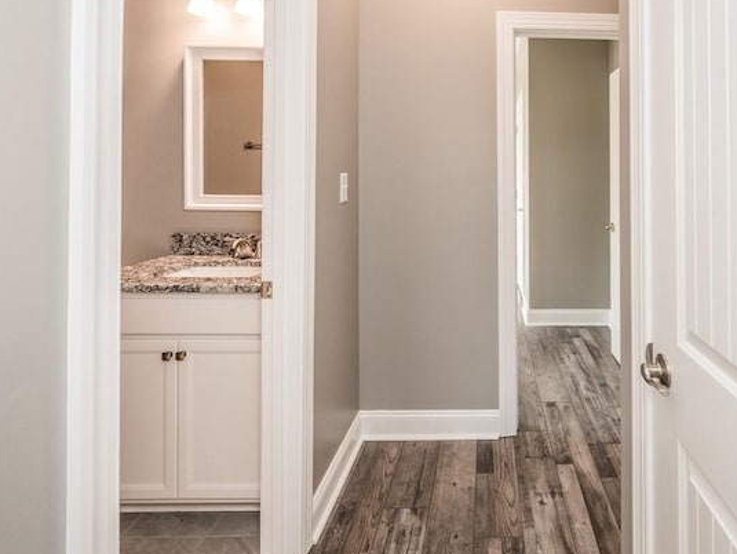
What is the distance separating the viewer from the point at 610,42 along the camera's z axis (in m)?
5.58

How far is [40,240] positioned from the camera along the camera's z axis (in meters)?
0.87

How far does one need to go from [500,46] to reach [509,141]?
457mm

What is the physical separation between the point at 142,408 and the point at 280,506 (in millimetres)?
639

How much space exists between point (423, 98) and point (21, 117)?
2.60m

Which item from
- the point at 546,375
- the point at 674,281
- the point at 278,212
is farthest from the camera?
the point at 546,375

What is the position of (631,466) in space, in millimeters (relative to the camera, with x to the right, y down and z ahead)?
(554, 398, 1402)

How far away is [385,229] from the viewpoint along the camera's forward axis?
10.8 feet

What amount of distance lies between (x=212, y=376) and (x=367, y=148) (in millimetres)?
1424

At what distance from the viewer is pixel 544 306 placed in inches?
238

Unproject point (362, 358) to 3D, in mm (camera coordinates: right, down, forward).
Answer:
(-26, 405, 3334)

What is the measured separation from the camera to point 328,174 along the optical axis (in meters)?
2.49

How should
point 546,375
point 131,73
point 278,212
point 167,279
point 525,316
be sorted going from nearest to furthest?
point 278,212
point 167,279
point 131,73
point 546,375
point 525,316

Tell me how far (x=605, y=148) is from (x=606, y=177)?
25 centimetres

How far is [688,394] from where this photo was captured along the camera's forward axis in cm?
105

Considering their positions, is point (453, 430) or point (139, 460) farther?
point (453, 430)

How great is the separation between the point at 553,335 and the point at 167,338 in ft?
13.0

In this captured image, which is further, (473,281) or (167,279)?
(473,281)

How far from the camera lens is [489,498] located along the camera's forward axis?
259 centimetres

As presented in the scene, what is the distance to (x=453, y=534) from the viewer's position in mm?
2301

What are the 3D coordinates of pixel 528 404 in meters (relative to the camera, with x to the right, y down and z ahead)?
(0.90, 0.72, 3.78)

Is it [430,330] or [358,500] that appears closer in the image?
[358,500]

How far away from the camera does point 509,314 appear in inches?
129
